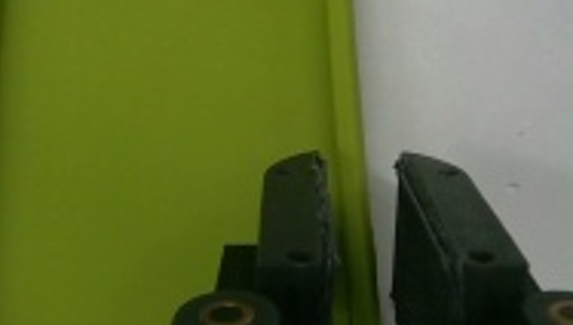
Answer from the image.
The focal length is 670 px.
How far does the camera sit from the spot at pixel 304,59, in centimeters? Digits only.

12.7

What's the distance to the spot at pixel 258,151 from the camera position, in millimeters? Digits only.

120

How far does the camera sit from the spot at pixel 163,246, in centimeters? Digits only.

11.2

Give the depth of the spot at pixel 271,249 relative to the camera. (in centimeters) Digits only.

7.3

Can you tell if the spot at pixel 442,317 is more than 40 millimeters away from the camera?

yes

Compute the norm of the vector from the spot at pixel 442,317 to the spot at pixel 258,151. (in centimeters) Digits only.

5.5

